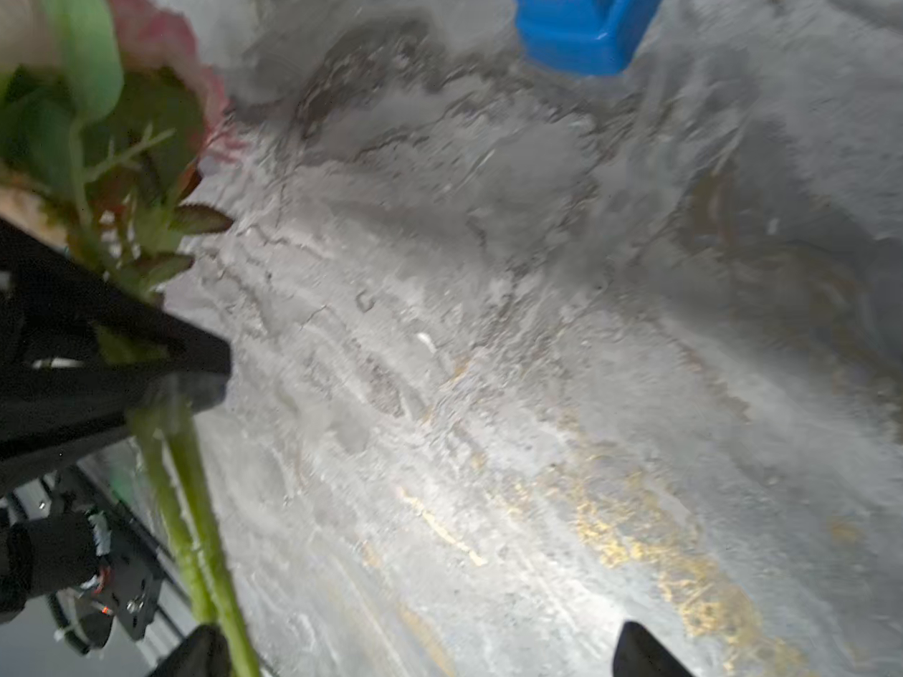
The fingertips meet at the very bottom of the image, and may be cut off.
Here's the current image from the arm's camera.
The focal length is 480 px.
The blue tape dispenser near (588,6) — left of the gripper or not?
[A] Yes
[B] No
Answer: [B] No
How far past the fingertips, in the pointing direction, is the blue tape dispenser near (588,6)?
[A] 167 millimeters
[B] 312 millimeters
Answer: [A] 167 millimeters
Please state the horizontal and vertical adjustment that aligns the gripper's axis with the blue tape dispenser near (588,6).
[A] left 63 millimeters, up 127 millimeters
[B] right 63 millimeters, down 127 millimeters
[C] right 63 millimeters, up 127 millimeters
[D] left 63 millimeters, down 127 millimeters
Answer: [C] right 63 millimeters, up 127 millimeters
